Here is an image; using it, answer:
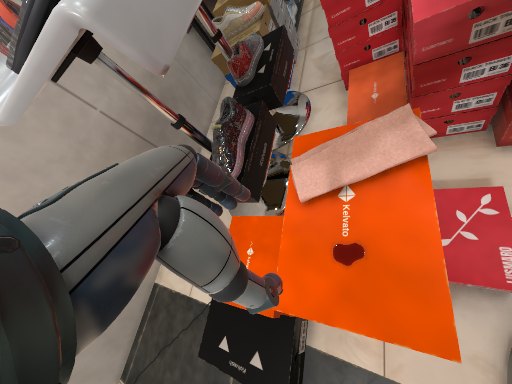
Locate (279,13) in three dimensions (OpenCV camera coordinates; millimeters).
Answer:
(129, -979, 1123)

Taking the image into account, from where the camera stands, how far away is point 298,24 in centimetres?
139.9

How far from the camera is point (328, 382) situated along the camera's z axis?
584mm

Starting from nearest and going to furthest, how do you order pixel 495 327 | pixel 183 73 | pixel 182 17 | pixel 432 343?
pixel 432 343 < pixel 182 17 < pixel 495 327 < pixel 183 73

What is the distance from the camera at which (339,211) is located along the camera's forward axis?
0.999ft

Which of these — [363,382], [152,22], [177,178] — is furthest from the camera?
[363,382]

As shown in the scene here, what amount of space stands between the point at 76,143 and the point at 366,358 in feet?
4.362

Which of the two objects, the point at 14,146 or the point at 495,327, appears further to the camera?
the point at 14,146

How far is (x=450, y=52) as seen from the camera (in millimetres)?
456

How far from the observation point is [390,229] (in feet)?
0.854

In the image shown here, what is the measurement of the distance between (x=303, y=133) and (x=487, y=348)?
89.6 cm

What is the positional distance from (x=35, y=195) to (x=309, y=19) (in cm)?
182.0

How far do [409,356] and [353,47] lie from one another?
40.04 inches

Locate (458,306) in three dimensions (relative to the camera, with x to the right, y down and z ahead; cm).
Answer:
(50.4, 28.5, 51.0)

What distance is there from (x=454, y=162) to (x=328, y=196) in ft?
1.959

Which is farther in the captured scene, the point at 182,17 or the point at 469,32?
the point at 469,32

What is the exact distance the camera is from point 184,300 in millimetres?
993

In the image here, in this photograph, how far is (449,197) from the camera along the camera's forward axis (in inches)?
21.05

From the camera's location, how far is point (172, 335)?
947mm

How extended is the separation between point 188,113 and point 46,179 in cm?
84.2

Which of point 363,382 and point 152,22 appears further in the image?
point 363,382

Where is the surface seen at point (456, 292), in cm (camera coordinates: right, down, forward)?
(51.0, 25.6, 52.1)

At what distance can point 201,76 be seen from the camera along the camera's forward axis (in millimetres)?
1501
